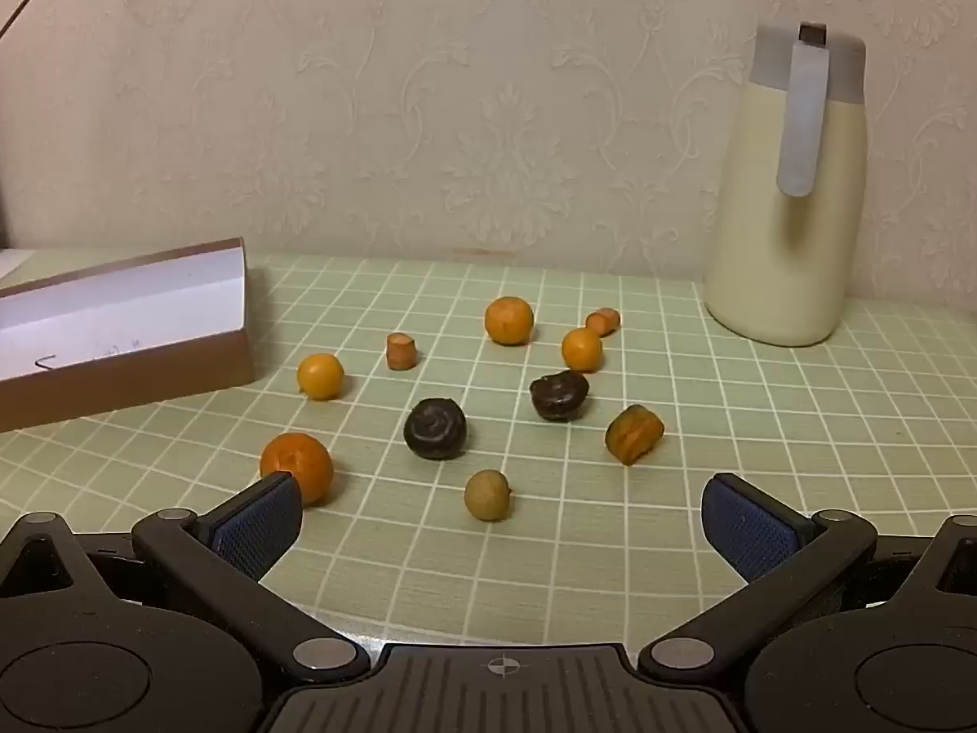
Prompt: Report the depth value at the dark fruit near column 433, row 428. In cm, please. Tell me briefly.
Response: It's roughly 38.4cm from the lens.

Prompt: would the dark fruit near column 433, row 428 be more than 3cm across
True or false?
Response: True

